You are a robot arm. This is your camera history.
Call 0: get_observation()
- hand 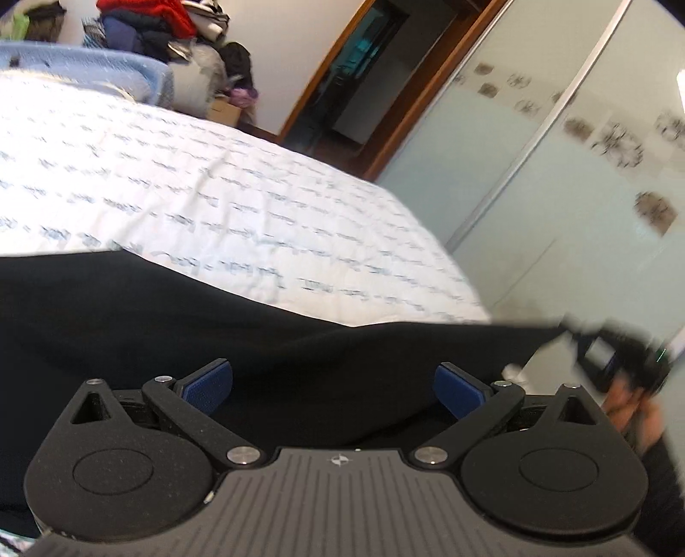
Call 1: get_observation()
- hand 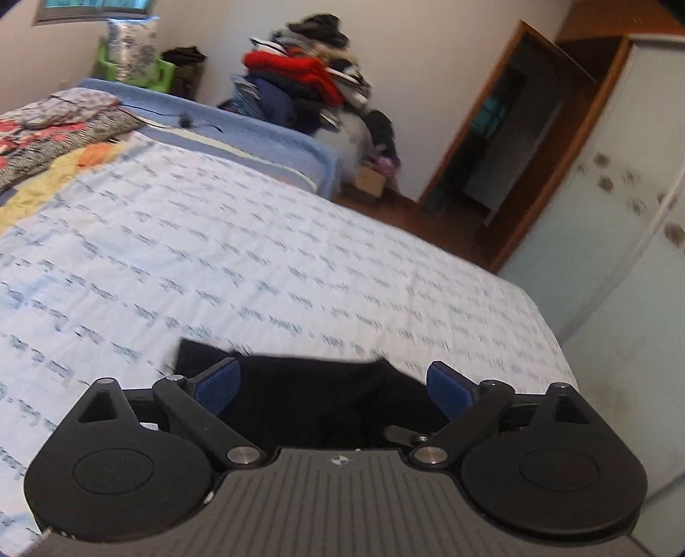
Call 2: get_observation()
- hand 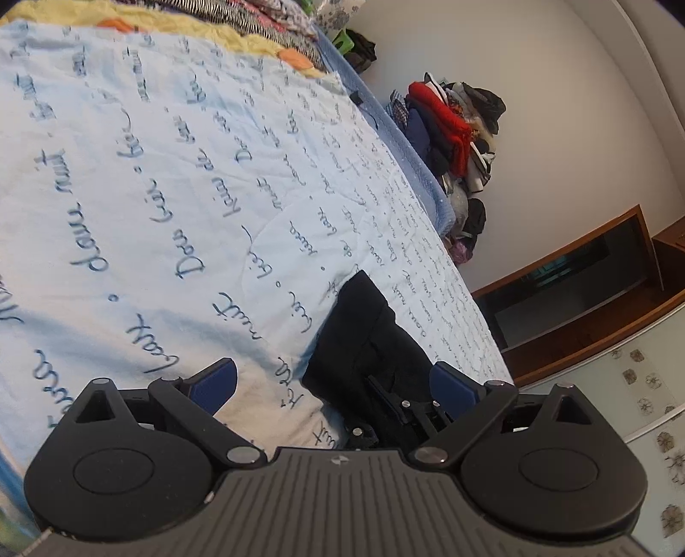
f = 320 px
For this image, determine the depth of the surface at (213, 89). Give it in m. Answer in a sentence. The surface at (213, 89) appears at a camera distance of 0.300 metres.
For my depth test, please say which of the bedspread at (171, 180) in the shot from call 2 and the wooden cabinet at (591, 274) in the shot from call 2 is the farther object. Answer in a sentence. As for the bedspread at (171, 180) in the shot from call 2 and the wooden cabinet at (591, 274) in the shot from call 2, the farther away is the wooden cabinet.
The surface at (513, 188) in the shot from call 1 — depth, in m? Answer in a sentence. The camera's distance to the surface at (513, 188) in the shot from call 1 comes out to 2.612 metres.
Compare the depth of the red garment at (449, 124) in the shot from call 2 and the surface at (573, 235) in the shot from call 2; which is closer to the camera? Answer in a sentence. Of the red garment at (449, 124) in the shot from call 2 and the surface at (573, 235) in the shot from call 2, nearest the camera position is the red garment at (449, 124) in the shot from call 2.
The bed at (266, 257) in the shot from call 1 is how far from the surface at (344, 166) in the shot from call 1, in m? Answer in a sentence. The estimated distance from the bed at (266, 257) in the shot from call 1 to the surface at (344, 166) in the shot from call 1 is 1.698 metres.
